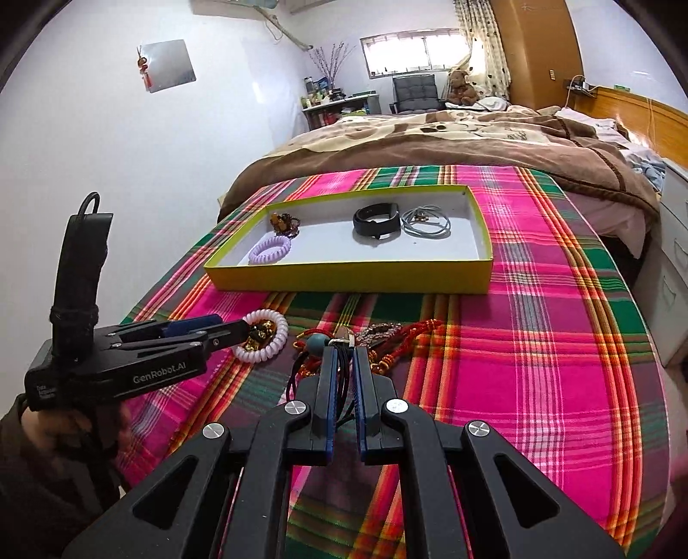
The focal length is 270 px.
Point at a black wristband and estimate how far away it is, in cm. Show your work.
Pixel: (366, 228)
Opposite edges: (354, 225), (399, 218)
Apparent size = √((399 − 354)² + (225 − 218)²) = 46 px
True size ≈ 5.0 cm
Depth = focal length × true size ÷ apparent size = 270 × 5.0 ÷ 46 = 29.3 cm
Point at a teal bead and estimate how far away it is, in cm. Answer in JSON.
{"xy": [314, 342], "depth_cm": 13.8}
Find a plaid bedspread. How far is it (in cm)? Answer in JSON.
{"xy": [550, 357], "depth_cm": 13.1}
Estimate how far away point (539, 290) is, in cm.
17.3
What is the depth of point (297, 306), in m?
0.23
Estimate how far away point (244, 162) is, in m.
1.77
